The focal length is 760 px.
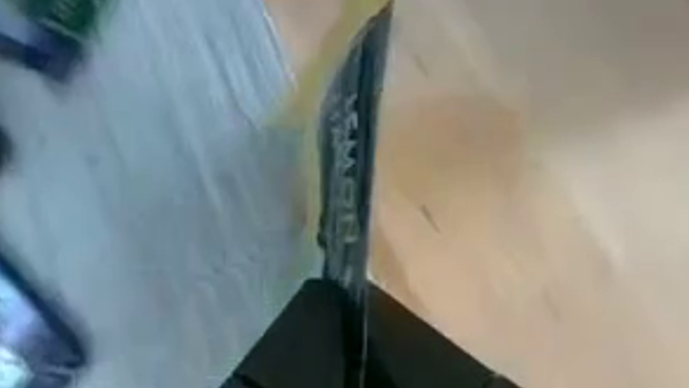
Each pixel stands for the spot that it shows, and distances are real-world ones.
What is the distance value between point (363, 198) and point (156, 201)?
8.5 cm

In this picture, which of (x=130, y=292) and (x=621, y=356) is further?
(x=130, y=292)

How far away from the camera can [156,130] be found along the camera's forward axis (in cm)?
17.3

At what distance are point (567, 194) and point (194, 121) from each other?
8.1 cm

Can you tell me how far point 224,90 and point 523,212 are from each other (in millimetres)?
69

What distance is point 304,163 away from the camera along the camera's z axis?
0.527 ft

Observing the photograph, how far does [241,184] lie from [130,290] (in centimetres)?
3.7

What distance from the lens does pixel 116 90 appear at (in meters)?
0.178

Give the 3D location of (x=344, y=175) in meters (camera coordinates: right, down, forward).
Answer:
(0.000, -0.003, 0.107)

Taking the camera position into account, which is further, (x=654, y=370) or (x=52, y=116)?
(x=52, y=116)

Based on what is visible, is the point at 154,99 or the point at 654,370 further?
the point at 154,99

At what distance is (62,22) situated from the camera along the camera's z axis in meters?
0.185

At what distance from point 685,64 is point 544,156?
2.9 cm

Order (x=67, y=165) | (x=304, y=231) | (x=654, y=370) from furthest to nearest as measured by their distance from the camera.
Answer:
(x=67, y=165), (x=304, y=231), (x=654, y=370)

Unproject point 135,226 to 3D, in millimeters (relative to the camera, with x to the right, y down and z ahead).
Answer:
(-49, 8, 173)

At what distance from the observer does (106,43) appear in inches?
7.09

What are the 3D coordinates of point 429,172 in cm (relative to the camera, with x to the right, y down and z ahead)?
(1.6, -0.4, 15.2)

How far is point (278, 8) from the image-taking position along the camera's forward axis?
0.544 ft

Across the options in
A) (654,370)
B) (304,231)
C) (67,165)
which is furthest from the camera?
(67,165)

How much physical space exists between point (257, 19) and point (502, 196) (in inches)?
2.58

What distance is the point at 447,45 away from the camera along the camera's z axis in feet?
0.503

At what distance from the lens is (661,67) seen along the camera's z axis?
141mm

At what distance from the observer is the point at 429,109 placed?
153 mm
